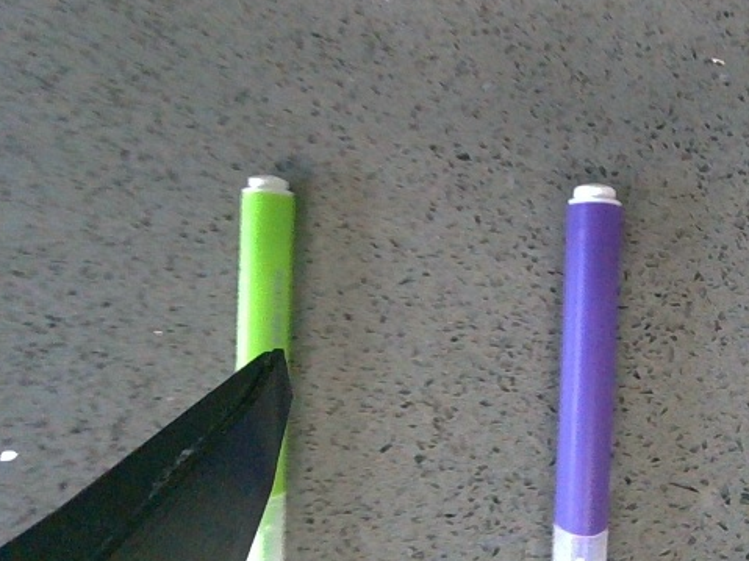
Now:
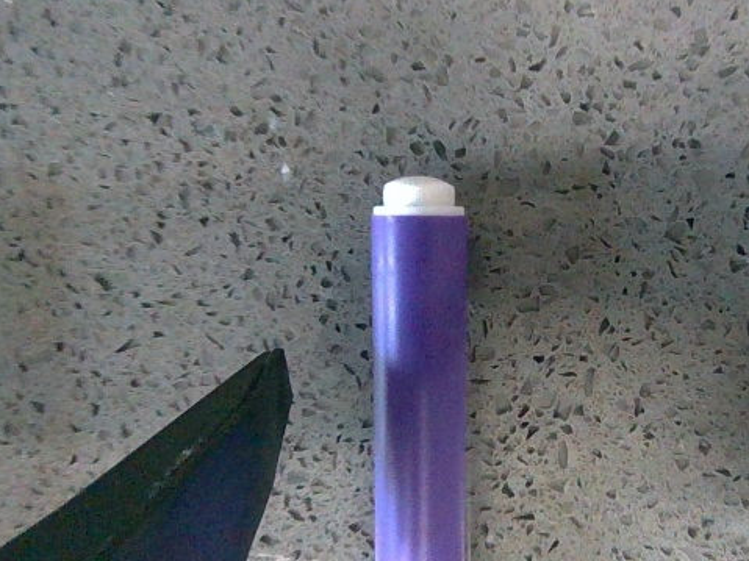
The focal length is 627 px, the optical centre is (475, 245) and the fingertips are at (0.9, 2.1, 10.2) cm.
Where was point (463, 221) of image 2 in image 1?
[620, 210]
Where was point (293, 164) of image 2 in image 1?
[515, 177]
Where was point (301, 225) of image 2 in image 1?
[518, 212]
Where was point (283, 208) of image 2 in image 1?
[507, 202]
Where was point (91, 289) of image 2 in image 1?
[387, 246]
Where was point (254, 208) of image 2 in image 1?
[490, 202]
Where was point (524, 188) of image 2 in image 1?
[652, 195]
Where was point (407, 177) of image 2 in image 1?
[586, 184]
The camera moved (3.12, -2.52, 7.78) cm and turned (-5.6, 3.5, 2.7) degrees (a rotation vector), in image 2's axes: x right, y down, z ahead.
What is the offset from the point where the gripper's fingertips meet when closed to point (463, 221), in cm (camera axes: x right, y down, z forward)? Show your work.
Match in image 1: (620, 210)
Lens distortion: small
With the camera's turn undone = (620, 210) rotated by (5.6, -3.5, -2.7) degrees = (578, 143)
Parallax in x = 578 - 463 = 115 px
Pixels from centre = 578 - 475 = 103 px
Depth = (focal length · move right - pixels from centre · move ahead) / parallax = (627 · 3.12 - 103 · 7.78) / 115 = (1956.24 - 801.34) / 115 = 1154.9 / 115 = 10.0 cm
Right of the camera = (x - centre x) · depth / focal length = (463 - 475) · 10.0 / 627 = -0.2 cm
Down from the camera = (y - centre y) · depth / focal length = (221 - 245) · 10.0 / 627 = -0.4 cm
Offset = (right, down, depth) - fingertips = (-0.2, -0.4, 10.0) - (0.9, 2.1, 10.2) = (-1.1, -2.5, -0.2) cm
Would the fingertips close on that exact spot? no
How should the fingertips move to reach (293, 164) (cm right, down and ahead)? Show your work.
Match in image 1: (515, 177)
Lens distortion: small
With the camera's turn undone = (515, 177) rotated by (5.6, -3.5, -2.7) degrees = (472, 113)
Parallax in x = 472 - 293 = 179 px
Pixels from centre = 472 - 475 = -3 px
Depth = (focal length · move right - pixels from centre · move ahead) / parallax = (627 · 3.12 - (-3) · 7.78) / 179 = (1956.24 - (-23.34)) / 179 = 1979.58 / 179 = 11.1 cm
Right of the camera = (x - centre x) · depth / focal length = (293 - 475) · 11.1 / 627 = -3.2 cm
Down from the camera = (y - centre y) · depth / focal length = (164 - 245) · 11.1 / 627 = -1.4 cm
Offset = (right, down, depth) - fingertips = (-3.2, -1.4, 11.1) - (0.9, 2.1, 10.2) = (-4.1, -3.5, 0.9) cm
Would the fingertips close on that exact spot? no
